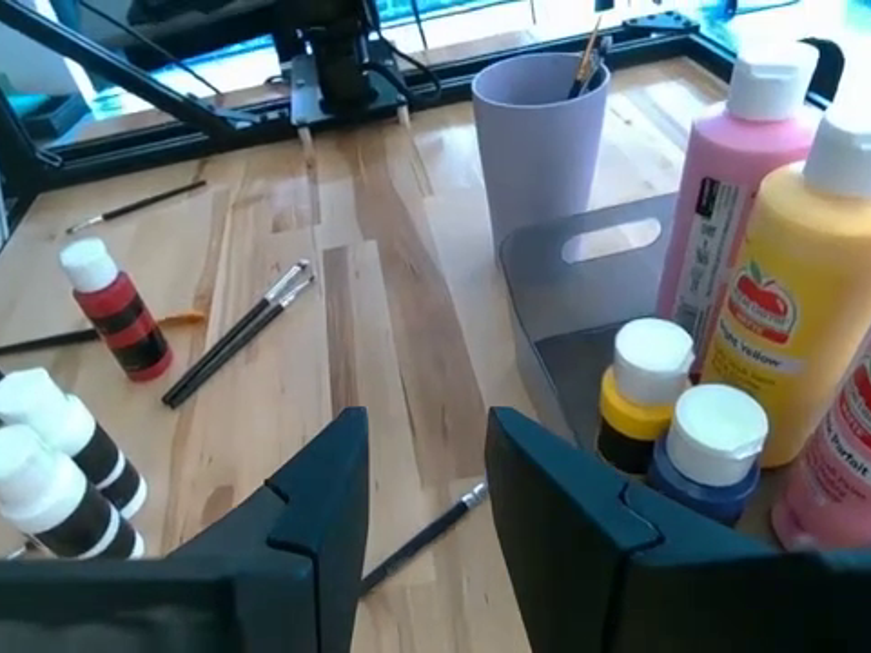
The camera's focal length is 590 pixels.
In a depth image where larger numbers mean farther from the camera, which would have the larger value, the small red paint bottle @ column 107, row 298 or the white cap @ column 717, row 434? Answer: the small red paint bottle
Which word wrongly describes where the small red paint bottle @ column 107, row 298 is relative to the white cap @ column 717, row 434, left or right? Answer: right
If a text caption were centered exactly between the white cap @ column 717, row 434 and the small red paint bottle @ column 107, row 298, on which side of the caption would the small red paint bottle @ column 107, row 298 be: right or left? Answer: left
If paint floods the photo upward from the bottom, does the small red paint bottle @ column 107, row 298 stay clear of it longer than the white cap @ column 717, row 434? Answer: yes
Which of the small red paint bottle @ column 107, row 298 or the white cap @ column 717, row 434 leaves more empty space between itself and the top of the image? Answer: the white cap
